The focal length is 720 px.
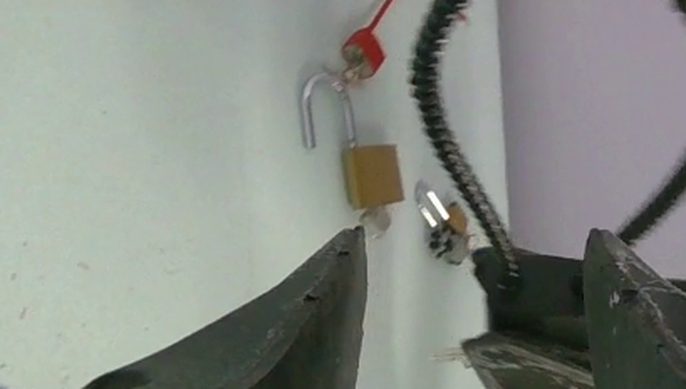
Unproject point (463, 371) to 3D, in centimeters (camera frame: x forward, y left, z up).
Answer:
(71.6, -12.1, -17.6)

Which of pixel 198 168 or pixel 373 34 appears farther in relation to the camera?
pixel 373 34

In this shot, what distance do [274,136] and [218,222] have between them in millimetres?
83

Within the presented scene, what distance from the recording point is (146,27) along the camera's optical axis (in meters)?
0.450

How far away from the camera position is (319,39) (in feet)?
1.917

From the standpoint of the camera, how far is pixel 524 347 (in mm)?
190

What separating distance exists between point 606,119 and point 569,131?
49 millimetres

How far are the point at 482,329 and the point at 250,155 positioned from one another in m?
0.369

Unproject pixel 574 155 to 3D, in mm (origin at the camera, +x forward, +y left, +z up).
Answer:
(862, -287, 48)

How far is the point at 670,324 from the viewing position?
0.089 m

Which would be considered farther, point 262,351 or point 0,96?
point 0,96

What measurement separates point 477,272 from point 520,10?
0.801 metres

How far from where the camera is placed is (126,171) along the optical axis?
1.405 feet

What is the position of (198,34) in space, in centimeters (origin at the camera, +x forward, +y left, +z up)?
(48.1, 8.9, 10.3)

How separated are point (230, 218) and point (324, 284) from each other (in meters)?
0.379

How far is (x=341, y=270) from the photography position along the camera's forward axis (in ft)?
0.404

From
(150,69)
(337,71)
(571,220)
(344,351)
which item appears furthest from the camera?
(571,220)

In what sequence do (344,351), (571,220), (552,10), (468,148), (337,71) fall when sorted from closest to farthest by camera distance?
(344,351) < (337,71) < (468,148) < (571,220) < (552,10)

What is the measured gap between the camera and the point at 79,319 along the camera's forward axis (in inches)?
15.60

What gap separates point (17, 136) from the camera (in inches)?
15.00

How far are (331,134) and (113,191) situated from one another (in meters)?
0.205

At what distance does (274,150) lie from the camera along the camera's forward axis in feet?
1.733

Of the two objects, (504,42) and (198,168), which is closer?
(198,168)
